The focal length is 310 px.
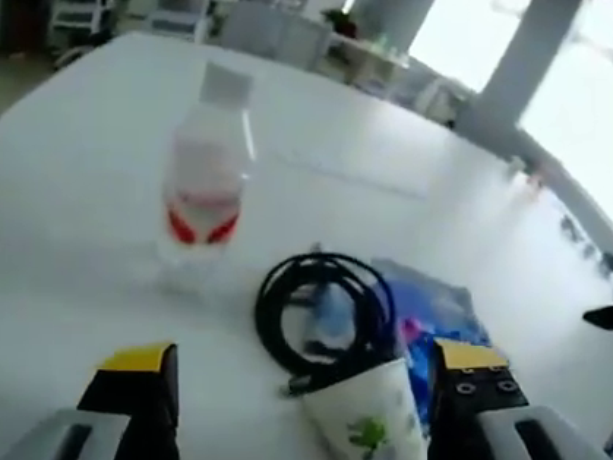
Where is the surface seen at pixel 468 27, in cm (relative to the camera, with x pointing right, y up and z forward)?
(199.7, 239.3, 278.1)

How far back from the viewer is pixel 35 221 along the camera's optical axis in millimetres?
211

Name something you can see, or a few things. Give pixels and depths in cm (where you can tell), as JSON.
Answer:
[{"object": "white paper cup", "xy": [369, 428], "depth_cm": 15.8}, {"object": "clear water bottle", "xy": [205, 182]}, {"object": "clear plastic bag", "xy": [432, 323]}, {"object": "black coiled cable", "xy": [322, 308]}, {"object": "white table", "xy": [15, 249]}]

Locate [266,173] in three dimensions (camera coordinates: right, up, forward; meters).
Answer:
(-0.052, 0.075, 0.408)

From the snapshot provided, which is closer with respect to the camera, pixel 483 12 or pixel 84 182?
pixel 84 182

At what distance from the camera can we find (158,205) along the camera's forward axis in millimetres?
294

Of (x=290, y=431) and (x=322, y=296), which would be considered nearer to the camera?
(x=290, y=431)

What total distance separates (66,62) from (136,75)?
2.56 metres

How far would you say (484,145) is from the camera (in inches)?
102.11

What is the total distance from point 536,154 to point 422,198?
2.38 m

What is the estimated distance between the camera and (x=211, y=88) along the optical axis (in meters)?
0.14

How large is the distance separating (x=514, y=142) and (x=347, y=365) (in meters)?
2.90

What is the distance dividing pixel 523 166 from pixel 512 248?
84.6cm

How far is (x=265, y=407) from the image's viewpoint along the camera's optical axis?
0.20 meters

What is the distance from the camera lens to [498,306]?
396 mm

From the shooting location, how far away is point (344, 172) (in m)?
0.49

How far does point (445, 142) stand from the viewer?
95.0cm

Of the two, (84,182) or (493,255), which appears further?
(493,255)
